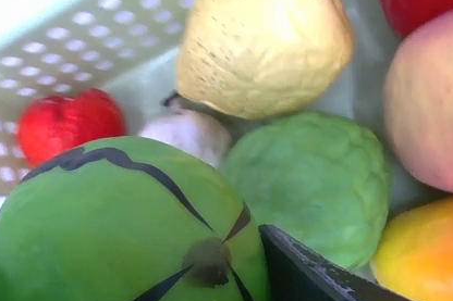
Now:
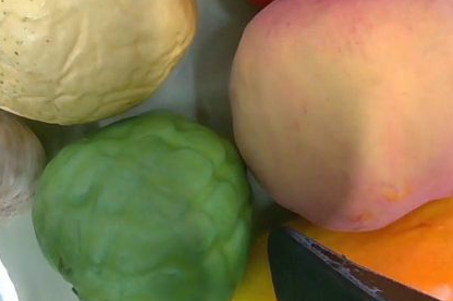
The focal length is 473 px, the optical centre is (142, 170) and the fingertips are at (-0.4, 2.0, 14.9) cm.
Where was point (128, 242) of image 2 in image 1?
[285, 184]
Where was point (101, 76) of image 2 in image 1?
[281, 77]
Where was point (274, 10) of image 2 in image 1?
[423, 29]
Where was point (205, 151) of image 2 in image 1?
[344, 128]
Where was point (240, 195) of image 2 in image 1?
[373, 157]
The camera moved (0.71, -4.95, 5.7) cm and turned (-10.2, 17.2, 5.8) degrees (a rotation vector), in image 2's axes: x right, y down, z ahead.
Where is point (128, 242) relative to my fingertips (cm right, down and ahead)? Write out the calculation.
In image 1: (285, 184)
Lens distortion: small
With the camera's turn undone = (285, 184) rotated by (10.2, -17.2, -5.8) degrees = (136, 93)
Disparity in y = 93 - 242 = -149 px
Pixels from centre = 93 - 170 = -77 px
Depth = (focal length * move down - pixels from centre * move ahead) / disparity = (473 * (-4.95) - (-77) * 5.7) / (-149) = (-2341.35 - (-438.9)) / (-149) = -1902.45 / (-149) = 12.8 cm
Right of the camera = (x - centre x) * depth / focal length = (128 - 142) * 12.8 / 473 = -0.4 cm
Down from the camera = (y - centre y) * depth / focal length = (242 - 170) * 12.8 / 473 = 1.9 cm
Offset = (right, down, depth) - fingertips = (-0.4, 1.9, 12.8) - (-0.4, 2.0, 14.9) = (0.0, -0.1, -2.1) cm
Between the fingers? maybe
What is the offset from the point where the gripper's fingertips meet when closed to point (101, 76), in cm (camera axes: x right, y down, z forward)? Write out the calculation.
In image 1: (281, 77)
Lens distortion: small
With the camera's turn undone = (281, 77) rotated by (10.2, -17.2, -5.8) degrees = (124, -16)
Disparity in y = -16 - 76 = -92 px
Pixels from centre = -16 - 170 = -186 px
Depth = (focal length * move down - pixels from centre * move ahead) / disparity = (473 * (-4.95) - (-186) * 5.7) / (-92) = (-2341.35 - (-1060.2)) / (-92) = -1281.15 / (-92) = 13.9 cm
Right of the camera = (x - centre x) * depth / focal length = (101 - 142) * 13.9 / 473 = -1.2 cm
Down from the camera = (y - centre y) * depth / focal length = (76 - 170) * 13.9 / 473 = -2.8 cm
Offset = (right, down, depth) - fingertips = (-1.2, -2.8, 13.9) - (-0.4, 2.0, 14.9) = (-0.8, -4.8, -1.0) cm
Between the fingers? no
